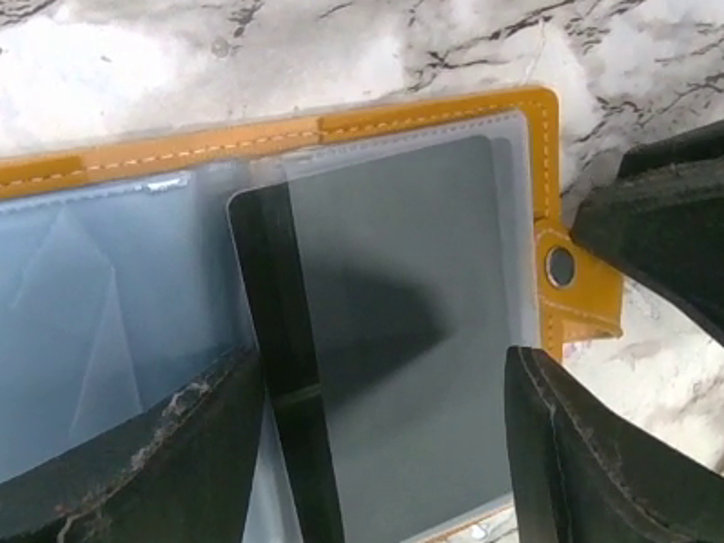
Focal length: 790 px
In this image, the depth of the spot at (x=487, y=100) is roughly 16.7 centimeters.
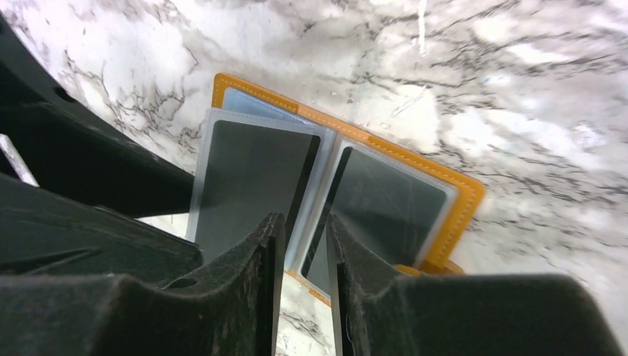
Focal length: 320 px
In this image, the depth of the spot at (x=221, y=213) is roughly 18.2 centimeters.
